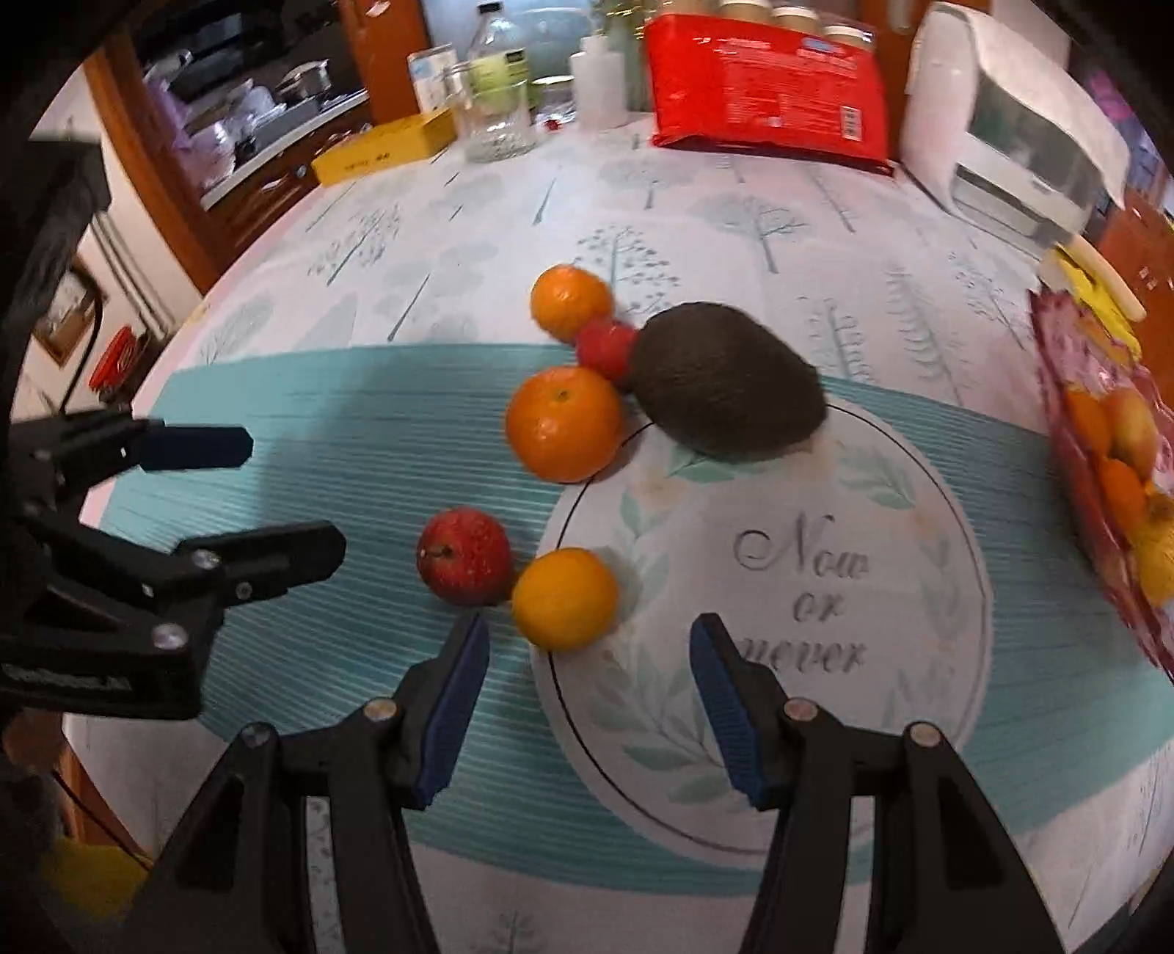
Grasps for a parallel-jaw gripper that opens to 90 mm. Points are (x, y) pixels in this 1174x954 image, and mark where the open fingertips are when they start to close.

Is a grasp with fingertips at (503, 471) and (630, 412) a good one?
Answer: No

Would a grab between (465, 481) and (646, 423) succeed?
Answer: No

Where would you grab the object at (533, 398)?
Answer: [[495, 400], [638, 512]]

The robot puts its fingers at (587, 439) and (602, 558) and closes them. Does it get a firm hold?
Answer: No

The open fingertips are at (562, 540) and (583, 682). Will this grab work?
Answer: Yes

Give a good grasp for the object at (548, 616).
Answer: [[495, 645], [639, 571]]

